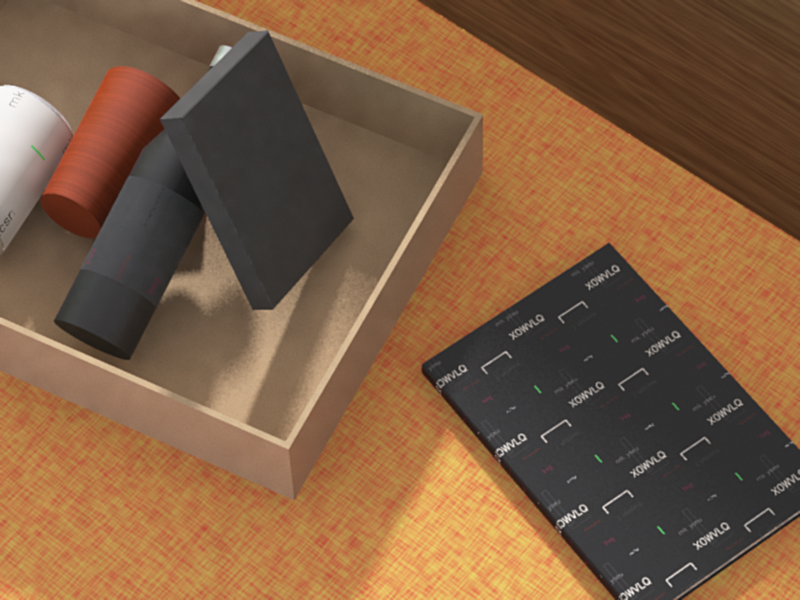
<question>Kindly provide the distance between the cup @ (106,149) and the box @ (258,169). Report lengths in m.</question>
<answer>0.13 m</answer>
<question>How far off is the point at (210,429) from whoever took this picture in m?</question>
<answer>1.91 m</answer>
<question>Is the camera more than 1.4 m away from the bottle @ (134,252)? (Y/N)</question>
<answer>Y</answer>
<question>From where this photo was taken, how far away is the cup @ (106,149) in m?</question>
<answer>2.01 m</answer>
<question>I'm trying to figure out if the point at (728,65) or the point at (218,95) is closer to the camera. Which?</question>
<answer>The point at (218,95)</answer>
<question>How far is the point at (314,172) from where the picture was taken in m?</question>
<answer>2.01 m</answer>
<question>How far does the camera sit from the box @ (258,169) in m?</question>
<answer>1.96 m</answer>
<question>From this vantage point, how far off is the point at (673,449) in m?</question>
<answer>1.94 m</answer>
